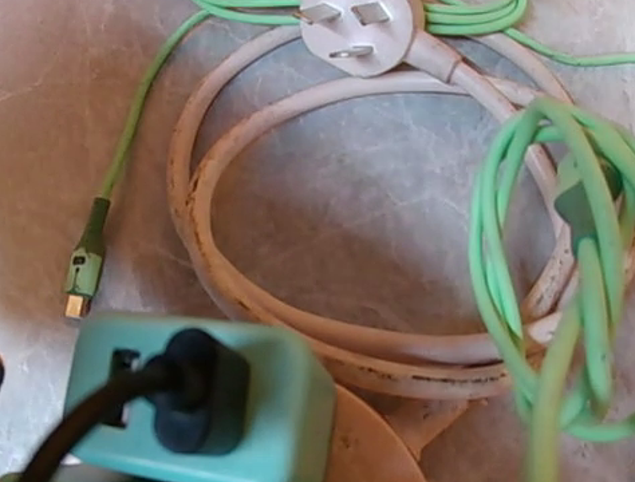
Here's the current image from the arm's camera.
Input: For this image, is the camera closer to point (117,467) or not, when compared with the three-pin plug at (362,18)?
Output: Yes
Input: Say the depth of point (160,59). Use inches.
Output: Seen from the camera, point (160,59) lies at a depth of 7.6 in.
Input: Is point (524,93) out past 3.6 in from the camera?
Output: Yes
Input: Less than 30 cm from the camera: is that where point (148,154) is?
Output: Yes
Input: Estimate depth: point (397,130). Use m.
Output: Point (397,130) has a depth from the camera of 0.174 m.
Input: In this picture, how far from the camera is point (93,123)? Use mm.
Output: The depth of point (93,123) is 192 mm.
